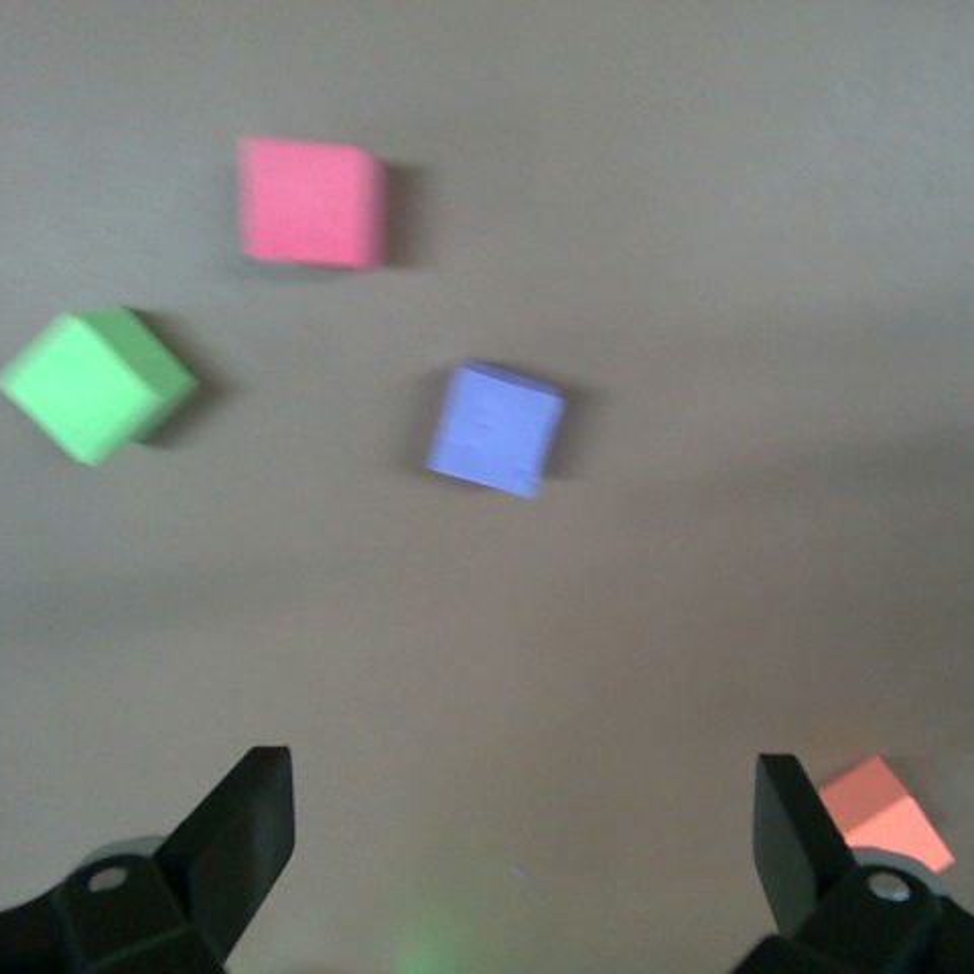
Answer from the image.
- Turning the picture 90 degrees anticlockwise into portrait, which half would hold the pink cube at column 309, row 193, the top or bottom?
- Bottom
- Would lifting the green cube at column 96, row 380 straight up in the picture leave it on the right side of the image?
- No
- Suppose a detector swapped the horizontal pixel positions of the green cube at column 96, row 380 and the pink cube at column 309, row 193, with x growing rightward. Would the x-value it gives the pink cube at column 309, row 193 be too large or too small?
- Too small
